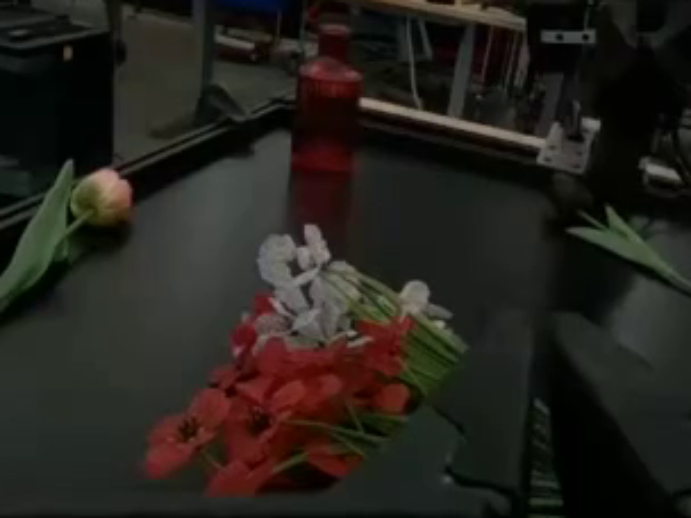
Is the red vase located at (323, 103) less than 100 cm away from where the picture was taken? yes
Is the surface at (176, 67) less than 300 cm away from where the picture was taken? no
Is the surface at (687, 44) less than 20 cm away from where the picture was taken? no
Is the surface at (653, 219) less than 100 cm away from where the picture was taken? yes
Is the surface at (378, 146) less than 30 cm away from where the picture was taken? no
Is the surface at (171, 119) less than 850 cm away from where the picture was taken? yes
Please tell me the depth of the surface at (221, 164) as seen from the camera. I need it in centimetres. about 67.2 cm
